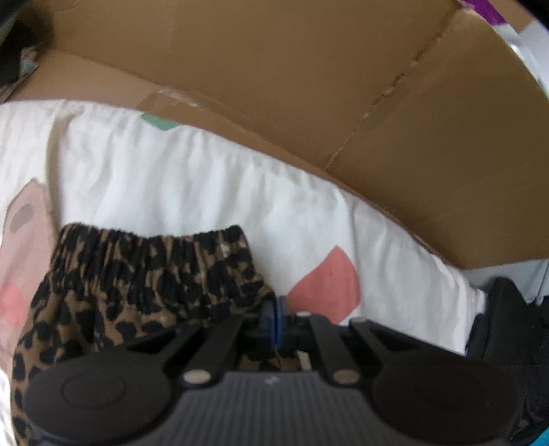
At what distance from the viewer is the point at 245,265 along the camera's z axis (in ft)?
0.50

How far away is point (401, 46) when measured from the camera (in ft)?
0.35

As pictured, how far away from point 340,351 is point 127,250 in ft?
0.42

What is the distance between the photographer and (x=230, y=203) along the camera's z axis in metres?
0.18

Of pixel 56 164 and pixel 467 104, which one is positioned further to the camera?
pixel 56 164

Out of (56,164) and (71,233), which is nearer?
(71,233)

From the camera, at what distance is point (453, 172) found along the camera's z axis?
0.16 metres

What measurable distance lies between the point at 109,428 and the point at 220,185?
6.80 inches

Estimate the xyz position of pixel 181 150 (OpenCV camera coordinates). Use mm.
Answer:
(-70, -73, 191)

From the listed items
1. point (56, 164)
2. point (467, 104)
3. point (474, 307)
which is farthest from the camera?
point (474, 307)

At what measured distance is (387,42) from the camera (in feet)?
0.36

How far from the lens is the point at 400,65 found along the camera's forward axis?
11.9 centimetres

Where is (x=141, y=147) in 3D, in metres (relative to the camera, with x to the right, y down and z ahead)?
(-0.104, -0.076, 0.183)

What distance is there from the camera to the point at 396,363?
2.41 inches

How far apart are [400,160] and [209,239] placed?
0.16m

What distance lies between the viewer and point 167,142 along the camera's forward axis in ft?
0.62

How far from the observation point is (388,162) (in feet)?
0.64

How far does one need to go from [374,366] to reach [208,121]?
0.24 metres

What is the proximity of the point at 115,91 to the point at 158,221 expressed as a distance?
18.9 cm

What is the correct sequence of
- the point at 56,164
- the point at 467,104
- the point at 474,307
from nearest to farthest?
1. the point at 467,104
2. the point at 56,164
3. the point at 474,307

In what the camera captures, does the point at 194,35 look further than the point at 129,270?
Yes

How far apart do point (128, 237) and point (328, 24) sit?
0.19m

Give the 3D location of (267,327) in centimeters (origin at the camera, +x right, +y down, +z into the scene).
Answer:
(0.0, 3.6, 10.0)
